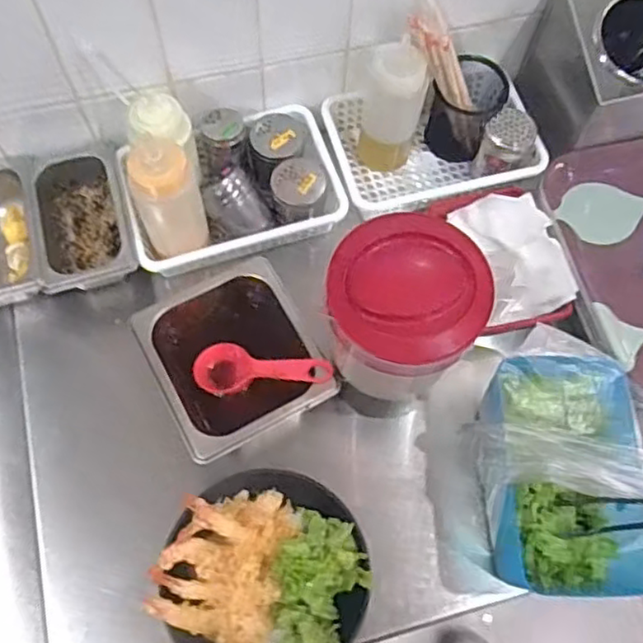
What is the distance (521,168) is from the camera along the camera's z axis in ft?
2.660

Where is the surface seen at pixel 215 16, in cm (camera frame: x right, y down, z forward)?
(-10.8, -31.1, 67.0)

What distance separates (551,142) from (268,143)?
351 millimetres

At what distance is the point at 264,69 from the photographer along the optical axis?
2.480 feet

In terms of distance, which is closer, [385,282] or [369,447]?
[385,282]

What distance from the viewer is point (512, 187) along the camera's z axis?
80.2 cm

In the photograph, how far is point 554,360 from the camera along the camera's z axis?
62.8 centimetres

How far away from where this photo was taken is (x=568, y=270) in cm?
74.7

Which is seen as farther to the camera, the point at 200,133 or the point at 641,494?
the point at 200,133

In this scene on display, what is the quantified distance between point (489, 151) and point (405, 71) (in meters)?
0.150

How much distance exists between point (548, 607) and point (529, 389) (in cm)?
114.6

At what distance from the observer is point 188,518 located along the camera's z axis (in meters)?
0.610

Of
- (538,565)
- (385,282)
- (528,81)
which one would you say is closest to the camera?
(385,282)

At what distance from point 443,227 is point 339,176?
259 millimetres

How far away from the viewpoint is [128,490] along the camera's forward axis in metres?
0.841

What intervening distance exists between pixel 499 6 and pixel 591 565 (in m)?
0.629

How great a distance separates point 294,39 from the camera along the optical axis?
0.727 metres

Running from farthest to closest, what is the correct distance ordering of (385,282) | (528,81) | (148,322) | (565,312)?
(528,81) → (565,312) → (148,322) → (385,282)

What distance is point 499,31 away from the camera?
81.5 cm

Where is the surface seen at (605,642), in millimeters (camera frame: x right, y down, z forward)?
(621, 702, 1437)

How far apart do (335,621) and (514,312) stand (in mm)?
401

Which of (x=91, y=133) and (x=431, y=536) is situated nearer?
(x=431, y=536)

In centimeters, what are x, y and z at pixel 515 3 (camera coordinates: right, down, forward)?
(23.1, -37.9, 78.4)
